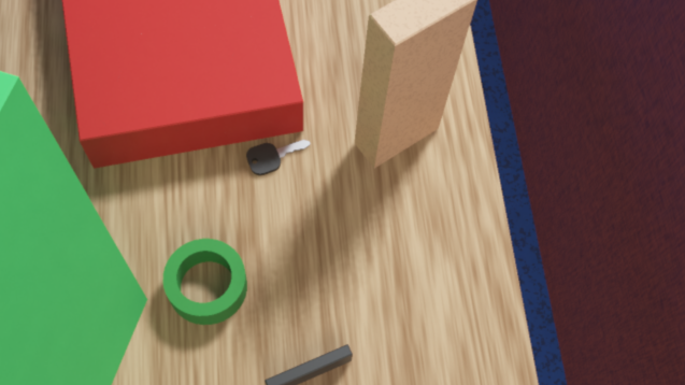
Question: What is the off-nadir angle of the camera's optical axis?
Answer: 25°.

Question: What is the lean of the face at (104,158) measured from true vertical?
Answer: 0°.

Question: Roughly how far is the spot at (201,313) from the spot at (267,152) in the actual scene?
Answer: 11.8 centimeters.

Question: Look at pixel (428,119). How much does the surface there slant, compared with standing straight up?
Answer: 0°.

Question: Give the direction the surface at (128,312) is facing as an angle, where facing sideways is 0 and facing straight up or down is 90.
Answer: 0°.

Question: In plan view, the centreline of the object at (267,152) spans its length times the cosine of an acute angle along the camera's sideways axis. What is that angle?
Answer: 22°.

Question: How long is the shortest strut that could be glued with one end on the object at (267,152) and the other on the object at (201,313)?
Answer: 5.6 centimeters.

